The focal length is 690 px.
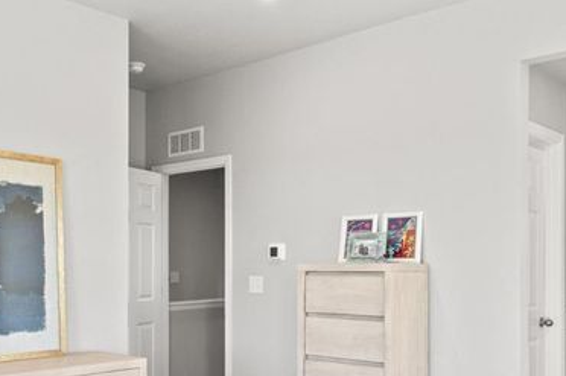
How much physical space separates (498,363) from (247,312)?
5.63 feet

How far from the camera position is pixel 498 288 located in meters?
3.63

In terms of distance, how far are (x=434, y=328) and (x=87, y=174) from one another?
6.79 ft

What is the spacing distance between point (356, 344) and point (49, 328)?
1.59 m

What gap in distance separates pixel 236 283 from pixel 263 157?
2.91 ft

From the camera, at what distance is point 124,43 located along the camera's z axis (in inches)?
153

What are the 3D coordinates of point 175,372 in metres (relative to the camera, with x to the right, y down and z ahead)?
(-0.88, 1.51, 5.43)

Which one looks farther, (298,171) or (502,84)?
(298,171)

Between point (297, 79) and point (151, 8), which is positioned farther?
point (297, 79)

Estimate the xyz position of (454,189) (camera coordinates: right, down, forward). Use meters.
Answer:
(0.91, 0.02, 3.85)

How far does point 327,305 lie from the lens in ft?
12.4

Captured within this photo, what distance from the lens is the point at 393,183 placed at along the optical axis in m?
4.08

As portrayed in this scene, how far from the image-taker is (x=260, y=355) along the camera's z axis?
4555mm

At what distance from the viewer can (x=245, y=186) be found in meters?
4.73

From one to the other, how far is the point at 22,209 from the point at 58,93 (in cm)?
67

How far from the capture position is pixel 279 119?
15.2ft

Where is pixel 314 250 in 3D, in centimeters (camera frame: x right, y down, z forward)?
(18, 40, 436)

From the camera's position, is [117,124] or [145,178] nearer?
[117,124]

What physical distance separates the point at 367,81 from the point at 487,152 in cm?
87

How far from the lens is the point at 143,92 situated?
5.41 metres

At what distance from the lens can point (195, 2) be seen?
372cm
